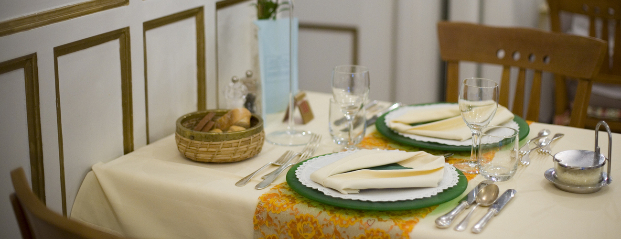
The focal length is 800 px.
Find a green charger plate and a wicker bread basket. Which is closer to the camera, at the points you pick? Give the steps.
Green charger plate: pixel (376, 205), depth ≈ 136.8 cm
Wicker bread basket: pixel (218, 140), depth ≈ 159.9 cm
Comparison: 136.8 < 159.9
Closer: green charger plate
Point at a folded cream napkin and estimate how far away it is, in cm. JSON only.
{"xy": [372, 179], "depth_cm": 142.6}
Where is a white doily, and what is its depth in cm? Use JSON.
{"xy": [372, 193], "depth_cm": 141.4}
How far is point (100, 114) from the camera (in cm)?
163.8
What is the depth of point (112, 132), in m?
1.679
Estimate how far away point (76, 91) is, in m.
1.571
